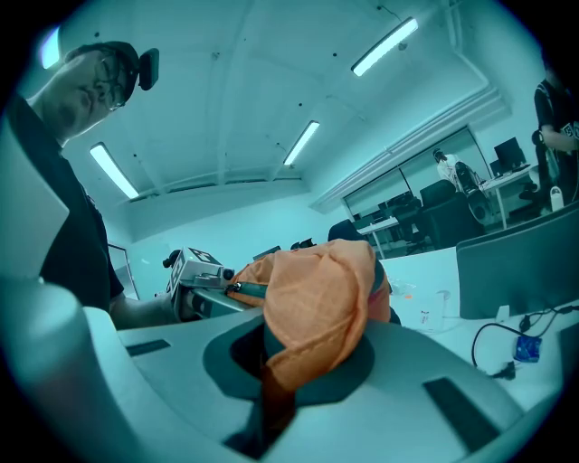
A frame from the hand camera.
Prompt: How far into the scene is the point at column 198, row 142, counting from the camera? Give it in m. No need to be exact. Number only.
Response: 1.9

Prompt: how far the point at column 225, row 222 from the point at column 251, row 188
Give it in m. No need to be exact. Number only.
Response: 1.2

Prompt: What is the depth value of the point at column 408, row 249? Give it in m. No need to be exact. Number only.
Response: 2.4

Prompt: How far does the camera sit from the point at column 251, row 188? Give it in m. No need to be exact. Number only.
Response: 3.5

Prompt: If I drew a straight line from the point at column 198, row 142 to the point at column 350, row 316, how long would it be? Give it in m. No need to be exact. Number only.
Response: 3.1

